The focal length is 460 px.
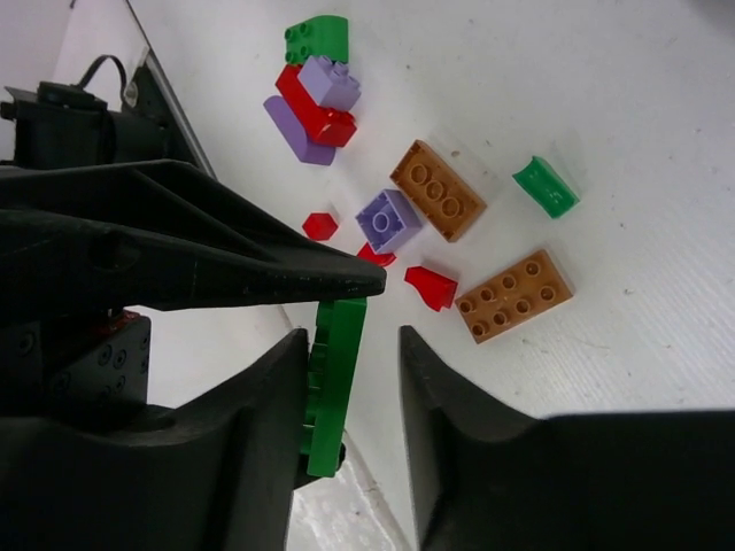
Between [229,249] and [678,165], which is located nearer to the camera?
[229,249]

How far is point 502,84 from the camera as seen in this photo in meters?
0.264

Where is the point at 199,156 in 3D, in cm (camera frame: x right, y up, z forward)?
(-17.4, 12.5, 46.2)

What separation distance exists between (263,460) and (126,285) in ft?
0.155

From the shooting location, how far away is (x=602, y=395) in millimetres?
247

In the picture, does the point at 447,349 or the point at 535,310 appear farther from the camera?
the point at 447,349

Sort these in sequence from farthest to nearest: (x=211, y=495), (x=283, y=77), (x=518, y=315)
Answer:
1. (x=283, y=77)
2. (x=518, y=315)
3. (x=211, y=495)

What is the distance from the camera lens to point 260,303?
0.118m

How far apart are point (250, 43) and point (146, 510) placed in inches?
16.82

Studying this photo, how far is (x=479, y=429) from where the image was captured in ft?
0.225

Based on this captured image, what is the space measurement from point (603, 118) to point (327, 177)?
19.8cm

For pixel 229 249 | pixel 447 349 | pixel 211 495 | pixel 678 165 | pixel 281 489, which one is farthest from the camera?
pixel 447 349

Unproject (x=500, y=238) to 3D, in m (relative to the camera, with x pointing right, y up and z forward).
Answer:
(0.079, 0.025, 0.275)

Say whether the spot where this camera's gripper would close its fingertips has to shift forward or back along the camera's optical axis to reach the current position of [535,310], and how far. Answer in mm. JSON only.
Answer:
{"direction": "forward", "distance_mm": 105}

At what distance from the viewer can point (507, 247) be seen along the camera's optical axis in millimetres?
273

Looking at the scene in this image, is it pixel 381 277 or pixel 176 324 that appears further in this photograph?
pixel 176 324

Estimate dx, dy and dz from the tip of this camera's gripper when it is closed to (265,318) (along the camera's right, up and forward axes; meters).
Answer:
(-0.091, -0.017, 0.270)

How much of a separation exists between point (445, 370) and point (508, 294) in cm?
17.3

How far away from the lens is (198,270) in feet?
0.347

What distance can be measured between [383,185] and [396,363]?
0.129 m

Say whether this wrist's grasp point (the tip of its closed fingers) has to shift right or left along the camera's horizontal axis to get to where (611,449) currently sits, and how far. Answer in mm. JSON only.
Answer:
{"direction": "right", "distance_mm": 23}

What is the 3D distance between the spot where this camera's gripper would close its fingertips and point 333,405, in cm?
2.3

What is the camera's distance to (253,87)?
0.402m

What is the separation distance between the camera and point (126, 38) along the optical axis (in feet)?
1.747

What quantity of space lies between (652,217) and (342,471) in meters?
0.292

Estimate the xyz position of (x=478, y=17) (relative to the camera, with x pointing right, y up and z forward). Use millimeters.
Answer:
(65, 156, 268)

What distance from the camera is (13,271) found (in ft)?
0.265
